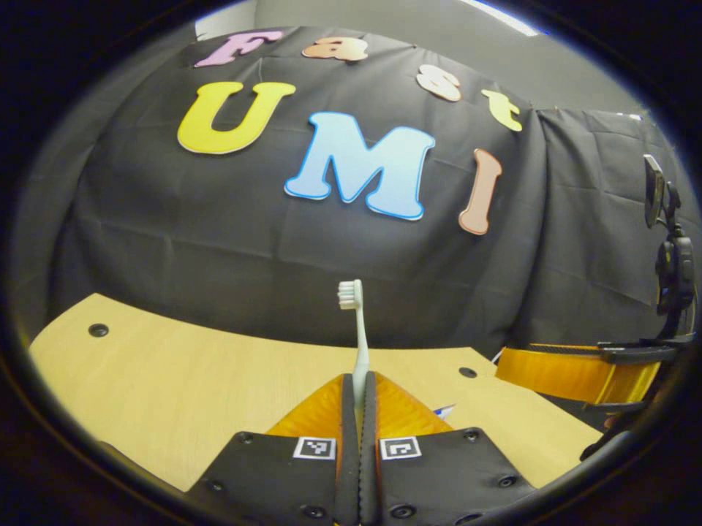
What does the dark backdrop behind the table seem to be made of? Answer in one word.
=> Fabric
Quick one: depth of the table at [183, 380]? No need to be exact.
=> Roughly 298 millimetres
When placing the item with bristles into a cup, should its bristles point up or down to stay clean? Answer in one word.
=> Up
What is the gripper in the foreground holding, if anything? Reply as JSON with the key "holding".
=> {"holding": "toothbrush"}
Point [467, 405] is how far from the camera? No need to be exact.
=> Roughly 393 millimetres
how far is it the table at [183, 380] to point [458, 119]
No need to be exact.
=> Roughly 1242 millimetres
How much distance separates the camera from point [322, 432]? No need to be exact.
=> Roughly 69 millimetres
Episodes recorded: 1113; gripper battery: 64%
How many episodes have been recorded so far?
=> 1113 episodes
